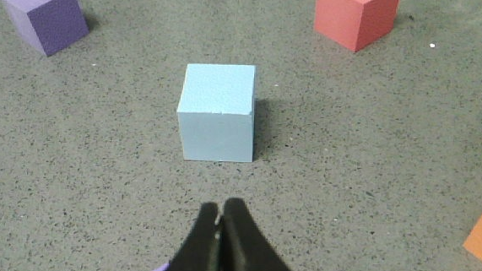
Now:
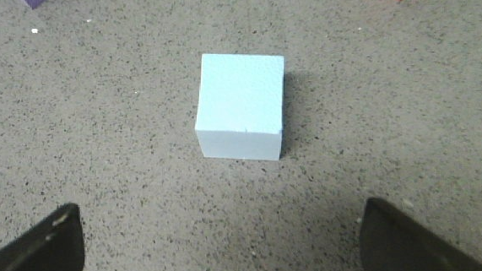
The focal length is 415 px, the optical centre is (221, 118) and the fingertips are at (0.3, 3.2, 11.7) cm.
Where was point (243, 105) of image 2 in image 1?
[219, 95]
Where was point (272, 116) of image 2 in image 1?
[243, 102]
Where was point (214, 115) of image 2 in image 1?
[194, 102]
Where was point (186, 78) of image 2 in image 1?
[173, 103]
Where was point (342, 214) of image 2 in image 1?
[309, 203]
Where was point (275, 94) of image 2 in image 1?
[247, 88]
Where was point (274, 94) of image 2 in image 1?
[246, 88]
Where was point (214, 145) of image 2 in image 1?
[194, 134]
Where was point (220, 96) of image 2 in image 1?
[200, 90]
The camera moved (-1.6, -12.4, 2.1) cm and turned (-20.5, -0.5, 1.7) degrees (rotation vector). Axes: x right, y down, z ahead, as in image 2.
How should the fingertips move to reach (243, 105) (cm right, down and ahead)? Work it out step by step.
Same point in image 1: (219, 95)
Lens distortion: small
Corrected for the turn = (219, 95) rotated by (20.5, 0.5, -1.7) degrees = (220, -64)
Shift in y = -64 − 105 = -169 px
Pixels from centre = -64 − 118 = -182 px
Depth = (focal length × move down − pixels from centre × move ahead) ÷ shift = (415 × (-12.4) − (-182) × 2.1) ÷ (-169) = (-5146 − (-382.2)) ÷ (-169) = -4763.8 ÷ (-169) = 28.2 cm
Right of the camera = (x − centre x) × depth ÷ focal length = (243 − 221) × 28.2 ÷ 415 = 1.5 cm
Down from the camera = (y − centre y) × depth ÷ focal length = (105 − 118) × 28.2 ÷ 415 = -0.9 cm
Offset = (right, down, depth) − fingertips = (1.5, -0.9, 28.2) − (0.3, 3.2, 11.7) = (1.2, -4.1, 16.5) cm
If I closed now, would that point be between the fingertips? no
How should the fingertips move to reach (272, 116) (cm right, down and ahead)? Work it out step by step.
Same point in image 1: (243, 102)
Lens distortion: small
Corrected for the turn = (243, 102) rotated by (20.5, 0.5, -1.7) degrees = (246, -56)
Shift in y = -56 − 116 = -172 px
Pixels from centre = -56 − 118 = -174 px
Depth = (focal length × move down − pixels from centre × move ahead) ÷ shift = (415 × (-12.4) − (-174) × 2.1) ÷ (-172) = (-5146 − (-365.4)) ÷ (-172) = -4780.6 ÷ (-172) = 27.8 cm
Right of the camera = (x − centre x) × depth ÷ focal length = (272 − 221) × 27.8 ÷ 415 = 3.4 cm
Down from the camera = (y − centre y) × depth ÷ focal length = (116 − 118) × 27.8 ÷ 415 = -0.1 cm
Offset = (right, down, depth) − fingertips = (3.4, -0.1, 27.8) − (0.3, 3.2, 11.7) = (3.1, -3.3, 16.1) cm
If I closed now, would that point be between the fingertips? no
